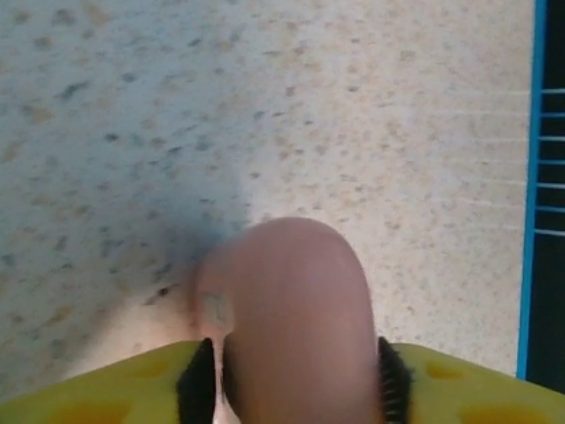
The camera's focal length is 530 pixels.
measured depth of the surface at (419, 22): 20.3 cm
depth to the surface at (286, 168): 14.5 cm
distance from the surface at (419, 22) to the surface at (6, 74): 16.3 cm
larger camera distance the surface at (312, 286) or the surface at (501, 248): the surface at (501, 248)
